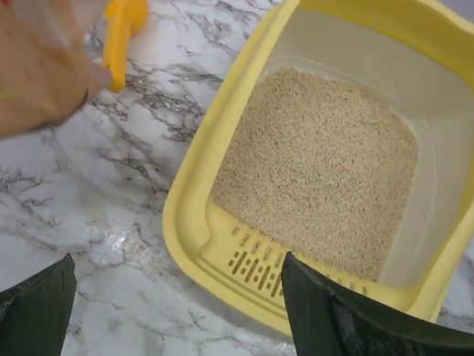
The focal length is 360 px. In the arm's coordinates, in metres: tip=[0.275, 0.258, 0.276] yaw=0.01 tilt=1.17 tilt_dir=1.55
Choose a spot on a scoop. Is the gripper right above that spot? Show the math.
Scoop: at (127, 15)
Where the gripper would land: (174, 308)
Gap right in the picture ≈ -0.059 m
Gap up in the picture ≈ 0.342 m
Picture right, in the arm's axes = (cos(yaw), sin(yaw)) = (cos(0.01), sin(0.01)) = (1.000, 0.010)
Picture up, in the arm's axes = (-sin(yaw), cos(yaw)) = (-0.010, 1.000)
Move = gap right × picture right + gap up × picture up = -0.059 × (1.000, 0.010) + 0.342 × (-0.010, 1.000) = (-0.062, 0.341) m
Target = tip + move = (0.275, 0.258) + (-0.062, 0.341) = (0.213, 0.599) m
Length of the move = √((-0.062)² + 0.341²) = 0.347 m
Lined up (within 0.02 m)? 0.347 ≥ 0.02, so no
